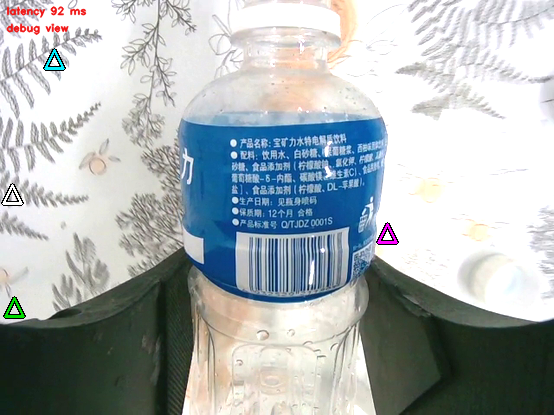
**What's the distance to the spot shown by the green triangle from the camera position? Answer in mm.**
The spot shown by the green triangle sits about 167 millimetres away.

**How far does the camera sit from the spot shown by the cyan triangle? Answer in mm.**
Looks like 145 millimetres.

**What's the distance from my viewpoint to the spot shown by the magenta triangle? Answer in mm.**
Depth: 174 millimetres.

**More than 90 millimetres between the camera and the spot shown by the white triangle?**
Yes

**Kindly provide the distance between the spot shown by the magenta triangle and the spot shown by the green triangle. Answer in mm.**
About 191 millimetres apart.

